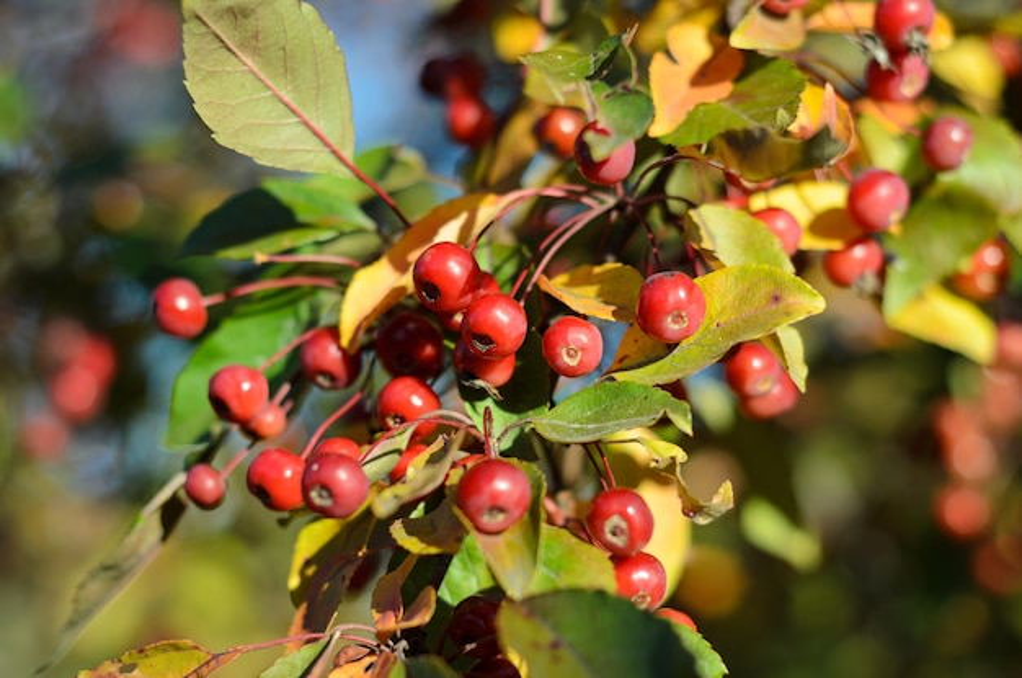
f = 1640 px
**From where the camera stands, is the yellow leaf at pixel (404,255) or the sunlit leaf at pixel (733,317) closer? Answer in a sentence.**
Between the yellow leaf at pixel (404,255) and the sunlit leaf at pixel (733,317), the one that comes first in depth is the sunlit leaf.

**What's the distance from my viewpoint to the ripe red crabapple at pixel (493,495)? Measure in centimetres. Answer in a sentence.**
The distance from the camera to the ripe red crabapple at pixel (493,495) is 24.2 centimetres.

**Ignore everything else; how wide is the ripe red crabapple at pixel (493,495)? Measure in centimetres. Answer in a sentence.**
For the ripe red crabapple at pixel (493,495), the width is 1.1 centimetres.

